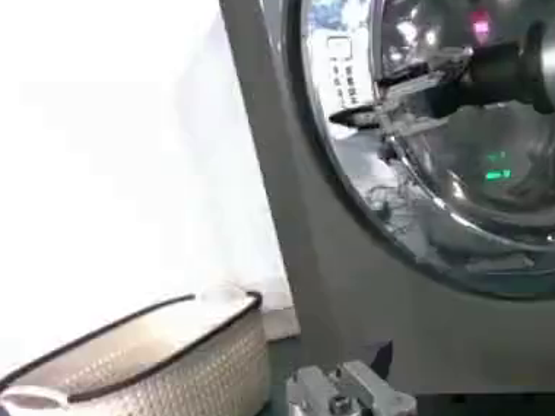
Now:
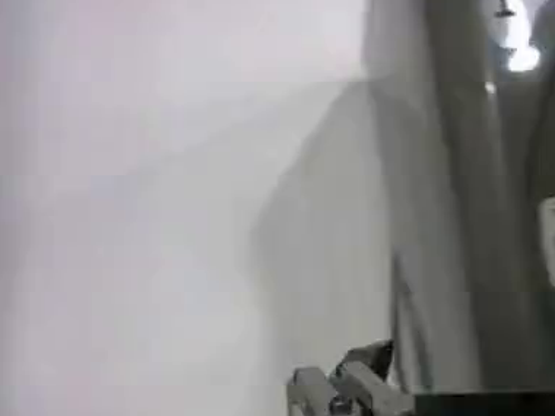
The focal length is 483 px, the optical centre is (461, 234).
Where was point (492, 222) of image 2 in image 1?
[256, 72]
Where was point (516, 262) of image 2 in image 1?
[279, 109]
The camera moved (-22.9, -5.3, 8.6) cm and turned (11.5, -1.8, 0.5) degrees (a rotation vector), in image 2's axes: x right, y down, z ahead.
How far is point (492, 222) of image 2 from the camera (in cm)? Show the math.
Same point in image 1: (256, 72)
Lens distortion: small
Corrected for the turn = (256, 72) rotated by (-11.5, 1.8, -0.5) degrees = (281, 177)
Disparity in x = 281 − 492 = -211 px
Pixels from centre = 281 − 461 = -180 px
Depth = (focal length × move right − pixels from centre × move ahead) ÷ disparity = (483 × (-22.9) − (-180) × 8.6) ÷ (-211) = (-11060.7 − (-1548)) ÷ (-211) = -9512.7 ÷ (-211) = 45.1 cm
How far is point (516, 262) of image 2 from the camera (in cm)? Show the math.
Same point in image 1: (279, 109)
Lens distortion: small
Corrected for the turn = (279, 109) rotated by (-11.5, 1.8, -0.5) degrees = (301, 211)
Disparity in x = 301 − 516 = -215 px
Pixels from centre = 301 − 461 = -160 px
Depth = (focal length × move right − pixels from centre × move ahead) ÷ disparity = (483 × (-22.9) − (-160) × 8.6) ÷ (-215) = (-11060.7 − (-1376)) ÷ (-215) = -9684.7 ÷ (-215) = 45.0 cm
